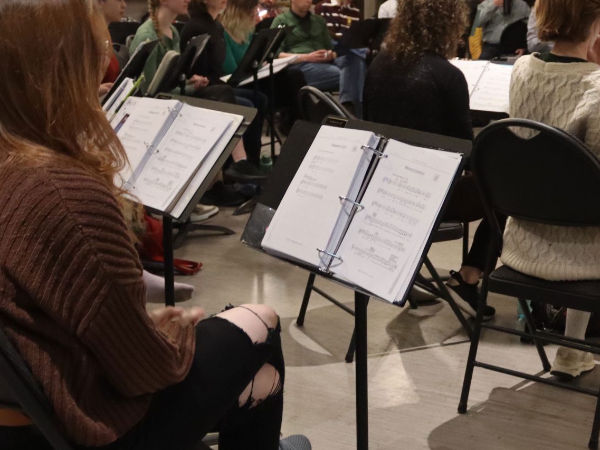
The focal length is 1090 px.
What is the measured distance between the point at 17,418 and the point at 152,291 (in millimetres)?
1480

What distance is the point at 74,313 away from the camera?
5.51ft

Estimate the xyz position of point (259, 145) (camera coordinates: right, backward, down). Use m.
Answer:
(-0.24, -6.74, -0.49)

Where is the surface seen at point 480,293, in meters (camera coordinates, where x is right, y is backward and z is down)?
(0.53, -3.17, 0.20)

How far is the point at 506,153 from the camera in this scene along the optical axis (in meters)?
2.86

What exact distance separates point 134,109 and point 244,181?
2.93 m

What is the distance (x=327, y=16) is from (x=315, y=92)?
4.78 meters

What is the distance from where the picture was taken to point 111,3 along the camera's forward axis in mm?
5908

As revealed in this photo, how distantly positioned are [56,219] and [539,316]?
2.52 meters

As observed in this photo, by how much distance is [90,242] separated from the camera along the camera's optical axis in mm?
1659

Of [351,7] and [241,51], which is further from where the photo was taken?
[351,7]

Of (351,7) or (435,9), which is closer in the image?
(435,9)

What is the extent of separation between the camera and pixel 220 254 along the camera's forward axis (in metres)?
5.08

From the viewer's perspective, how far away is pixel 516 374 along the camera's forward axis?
122 inches

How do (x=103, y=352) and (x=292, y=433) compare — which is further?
(x=292, y=433)

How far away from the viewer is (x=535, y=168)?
2.82 meters

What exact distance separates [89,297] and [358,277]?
1.94ft

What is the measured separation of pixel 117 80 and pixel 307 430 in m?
1.61

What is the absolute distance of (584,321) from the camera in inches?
130

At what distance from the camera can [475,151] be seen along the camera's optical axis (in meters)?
2.90

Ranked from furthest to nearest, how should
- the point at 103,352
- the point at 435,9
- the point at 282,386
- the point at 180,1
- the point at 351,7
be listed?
the point at 351,7 > the point at 180,1 > the point at 435,9 > the point at 282,386 > the point at 103,352

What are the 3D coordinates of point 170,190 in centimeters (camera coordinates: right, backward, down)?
(-35, -304, -10)

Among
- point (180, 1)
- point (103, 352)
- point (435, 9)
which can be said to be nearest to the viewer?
point (103, 352)
